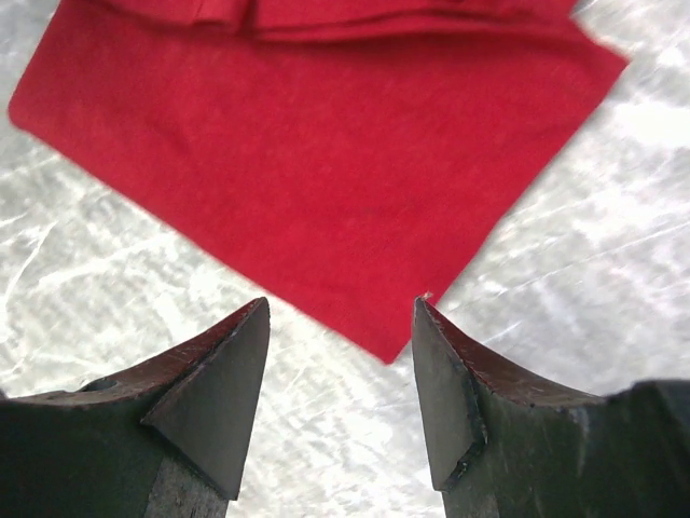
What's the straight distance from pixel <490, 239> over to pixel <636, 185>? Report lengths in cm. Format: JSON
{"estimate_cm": 7.9}

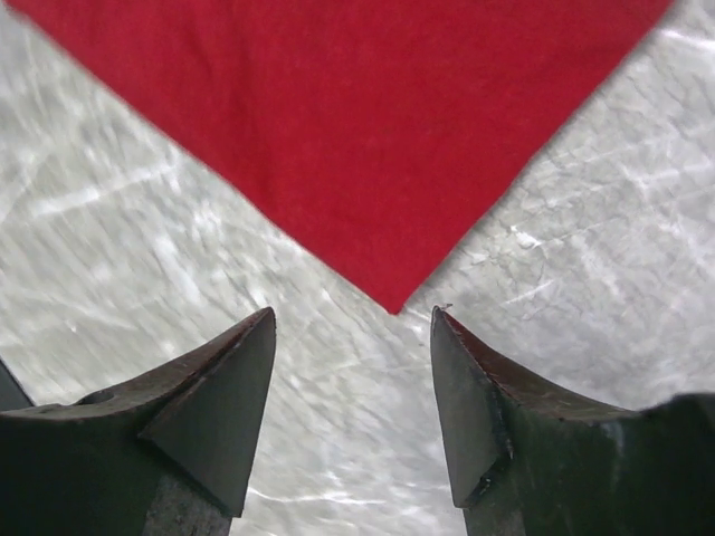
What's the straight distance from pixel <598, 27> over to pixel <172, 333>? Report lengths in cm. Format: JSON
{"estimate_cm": 29.4}

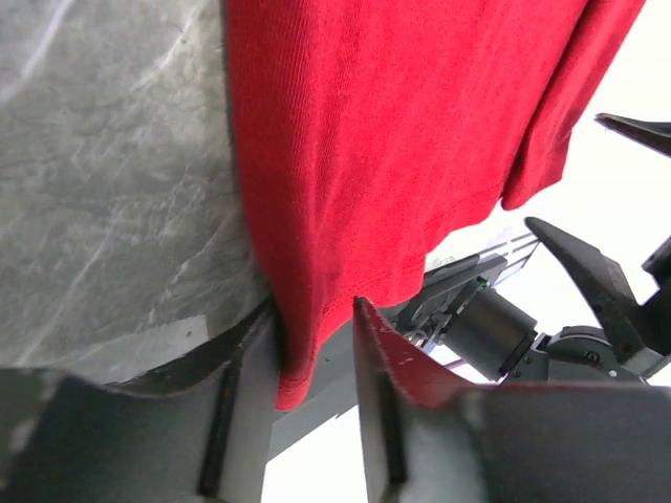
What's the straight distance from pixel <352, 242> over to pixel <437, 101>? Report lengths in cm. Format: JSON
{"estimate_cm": 5.9}

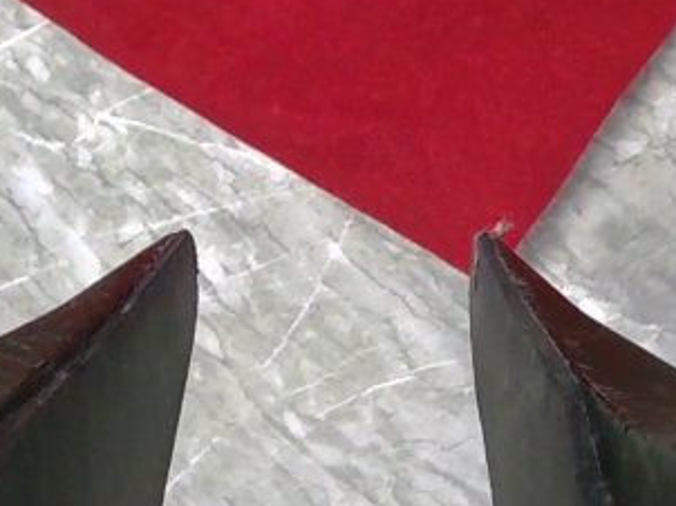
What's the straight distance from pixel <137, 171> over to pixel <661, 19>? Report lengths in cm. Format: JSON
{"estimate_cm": 16.5}

